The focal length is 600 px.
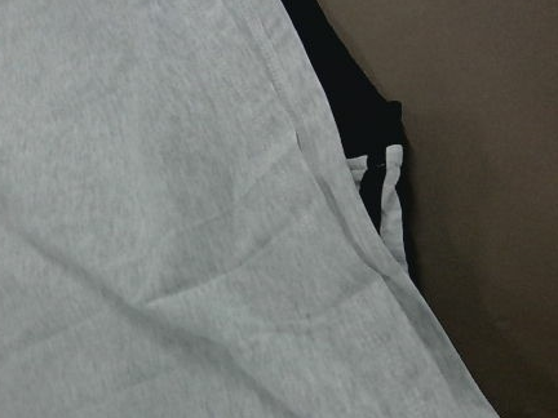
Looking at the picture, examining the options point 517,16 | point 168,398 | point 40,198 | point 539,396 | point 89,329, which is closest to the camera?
point 539,396

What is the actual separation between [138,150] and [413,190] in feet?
0.48

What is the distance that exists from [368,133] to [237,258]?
86 millimetres

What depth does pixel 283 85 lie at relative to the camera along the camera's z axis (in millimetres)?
291

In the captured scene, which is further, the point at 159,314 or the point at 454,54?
the point at 159,314

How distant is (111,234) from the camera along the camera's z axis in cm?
31.1

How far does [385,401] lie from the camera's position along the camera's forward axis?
247 mm

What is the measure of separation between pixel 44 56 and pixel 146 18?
7.4 cm

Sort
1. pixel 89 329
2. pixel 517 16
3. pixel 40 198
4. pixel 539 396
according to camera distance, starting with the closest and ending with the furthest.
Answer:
1. pixel 539 396
2. pixel 517 16
3. pixel 89 329
4. pixel 40 198

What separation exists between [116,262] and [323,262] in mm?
109

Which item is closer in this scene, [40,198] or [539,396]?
[539,396]

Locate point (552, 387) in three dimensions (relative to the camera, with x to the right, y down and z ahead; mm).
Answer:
(105, 69, 228)

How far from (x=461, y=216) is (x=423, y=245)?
2.1 centimetres

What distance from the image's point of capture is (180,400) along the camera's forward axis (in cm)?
28.8

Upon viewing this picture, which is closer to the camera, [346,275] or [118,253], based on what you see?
[346,275]

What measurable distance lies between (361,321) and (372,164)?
0.224ft

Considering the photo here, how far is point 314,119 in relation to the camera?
280 millimetres

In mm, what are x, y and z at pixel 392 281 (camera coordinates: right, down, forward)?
(48, 31, 254)

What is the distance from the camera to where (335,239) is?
0.874 feet

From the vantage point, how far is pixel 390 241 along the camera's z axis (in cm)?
25.5

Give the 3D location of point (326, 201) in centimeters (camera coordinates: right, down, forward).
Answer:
(2.1, -0.3, 27.0)

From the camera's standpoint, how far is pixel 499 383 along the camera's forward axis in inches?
9.28

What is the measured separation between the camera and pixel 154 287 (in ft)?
0.97
